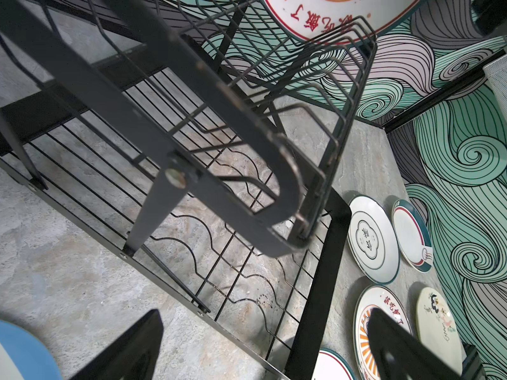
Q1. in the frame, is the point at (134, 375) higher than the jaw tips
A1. No

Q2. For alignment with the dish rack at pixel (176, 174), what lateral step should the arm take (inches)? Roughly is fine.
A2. Left by 1 in

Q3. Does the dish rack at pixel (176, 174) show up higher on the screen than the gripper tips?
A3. Yes

